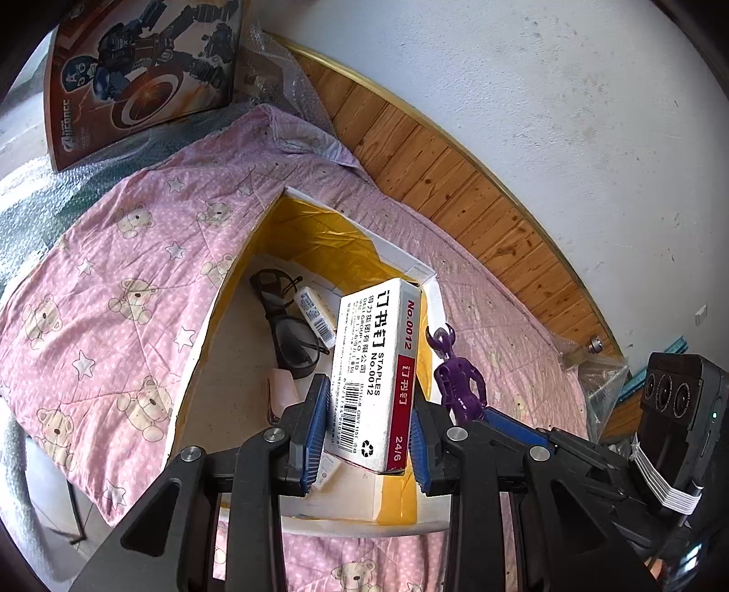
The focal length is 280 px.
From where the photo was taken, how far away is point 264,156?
1.637ft

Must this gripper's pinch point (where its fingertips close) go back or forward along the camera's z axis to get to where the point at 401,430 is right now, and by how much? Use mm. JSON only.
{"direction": "back", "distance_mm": 43}

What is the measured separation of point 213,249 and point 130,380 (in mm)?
201

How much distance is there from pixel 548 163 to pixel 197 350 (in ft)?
2.565

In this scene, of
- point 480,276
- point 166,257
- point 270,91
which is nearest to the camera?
point 166,257

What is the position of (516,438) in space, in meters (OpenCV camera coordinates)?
(0.098, 0.084, 0.147)

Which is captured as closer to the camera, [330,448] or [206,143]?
[330,448]

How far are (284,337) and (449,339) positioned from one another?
0.194 m

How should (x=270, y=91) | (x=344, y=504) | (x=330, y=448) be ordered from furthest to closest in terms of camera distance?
(x=270, y=91), (x=344, y=504), (x=330, y=448)

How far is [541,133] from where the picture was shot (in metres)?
0.479

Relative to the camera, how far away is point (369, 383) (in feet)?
0.315

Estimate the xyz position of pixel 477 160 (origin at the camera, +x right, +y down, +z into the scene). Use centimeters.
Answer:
(28.0, -36.9, 58.4)

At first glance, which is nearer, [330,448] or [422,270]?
[330,448]

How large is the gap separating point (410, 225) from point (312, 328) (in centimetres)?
45.9

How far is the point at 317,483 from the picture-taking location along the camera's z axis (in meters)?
0.232

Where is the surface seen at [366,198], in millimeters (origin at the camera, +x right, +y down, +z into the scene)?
(4, -259, 622)

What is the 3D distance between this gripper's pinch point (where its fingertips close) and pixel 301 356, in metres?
0.190

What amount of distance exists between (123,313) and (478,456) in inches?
13.10

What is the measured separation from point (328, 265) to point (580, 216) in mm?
710

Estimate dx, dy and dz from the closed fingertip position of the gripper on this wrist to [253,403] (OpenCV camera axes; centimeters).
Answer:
(-11.4, 6.2, 13.0)

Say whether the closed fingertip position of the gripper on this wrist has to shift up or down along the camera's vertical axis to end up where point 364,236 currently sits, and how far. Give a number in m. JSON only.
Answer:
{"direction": "up", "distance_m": 0.122}

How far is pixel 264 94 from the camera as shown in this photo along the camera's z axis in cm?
49.3

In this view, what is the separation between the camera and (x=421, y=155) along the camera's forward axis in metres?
0.613

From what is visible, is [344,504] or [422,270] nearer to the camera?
[344,504]

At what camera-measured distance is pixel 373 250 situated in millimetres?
343

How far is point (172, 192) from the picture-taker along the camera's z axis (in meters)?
0.320

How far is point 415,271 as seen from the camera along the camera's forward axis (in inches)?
14.20
